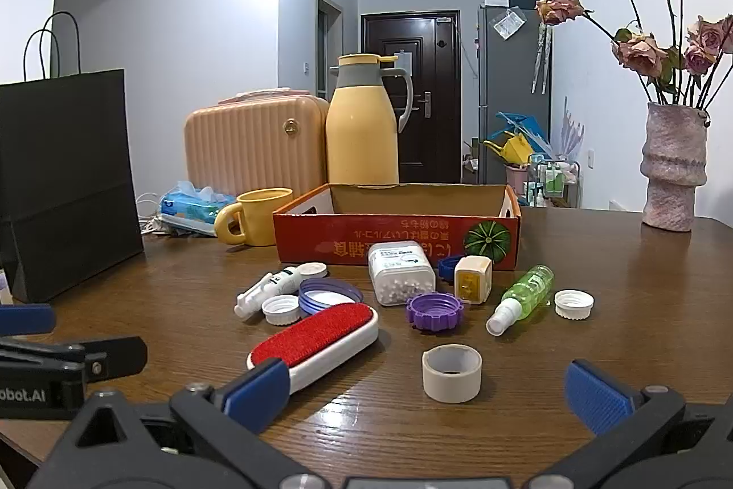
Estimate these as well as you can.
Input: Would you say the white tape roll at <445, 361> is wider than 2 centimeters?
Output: Yep.
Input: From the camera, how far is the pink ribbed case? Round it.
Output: Around 74 centimeters.
